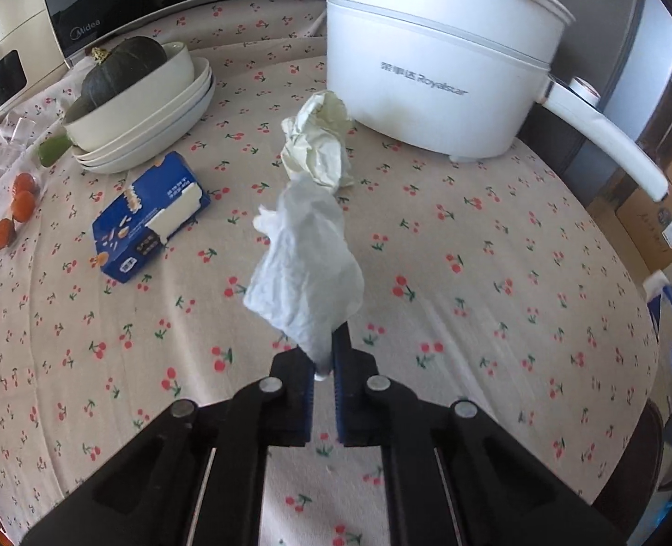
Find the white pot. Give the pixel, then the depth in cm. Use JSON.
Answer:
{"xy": [432, 59], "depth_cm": 14.3}

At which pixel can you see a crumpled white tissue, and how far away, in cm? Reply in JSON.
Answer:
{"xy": [308, 276], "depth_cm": 9.2}

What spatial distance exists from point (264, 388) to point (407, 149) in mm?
224

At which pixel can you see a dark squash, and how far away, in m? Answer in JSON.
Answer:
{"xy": [130, 66], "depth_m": 0.146}

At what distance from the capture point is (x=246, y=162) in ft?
0.68

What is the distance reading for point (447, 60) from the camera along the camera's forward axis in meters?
0.14

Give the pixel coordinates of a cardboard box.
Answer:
(658, 212)

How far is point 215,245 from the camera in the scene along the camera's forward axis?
168mm

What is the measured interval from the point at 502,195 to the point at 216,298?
9.39 inches

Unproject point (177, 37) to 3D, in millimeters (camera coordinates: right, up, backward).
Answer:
(-185, 277, -207)

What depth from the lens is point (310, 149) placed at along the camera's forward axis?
0.527ft

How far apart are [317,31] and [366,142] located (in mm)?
231

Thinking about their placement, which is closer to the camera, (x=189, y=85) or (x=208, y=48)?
(x=189, y=85)

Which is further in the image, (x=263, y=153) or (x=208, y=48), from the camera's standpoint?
(x=208, y=48)

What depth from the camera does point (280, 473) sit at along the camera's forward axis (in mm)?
110

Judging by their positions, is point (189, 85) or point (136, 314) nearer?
point (136, 314)

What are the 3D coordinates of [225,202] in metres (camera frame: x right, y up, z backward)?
(-0.078, 0.050, -0.186)

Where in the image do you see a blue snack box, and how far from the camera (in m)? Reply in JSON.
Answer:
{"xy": [150, 216], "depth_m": 0.148}

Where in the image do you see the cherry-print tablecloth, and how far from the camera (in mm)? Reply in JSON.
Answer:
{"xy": [473, 267], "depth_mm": 174}

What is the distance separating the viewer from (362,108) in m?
0.21

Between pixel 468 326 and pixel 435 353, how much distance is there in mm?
28

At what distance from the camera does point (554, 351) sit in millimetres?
145

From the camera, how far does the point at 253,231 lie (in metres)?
0.17
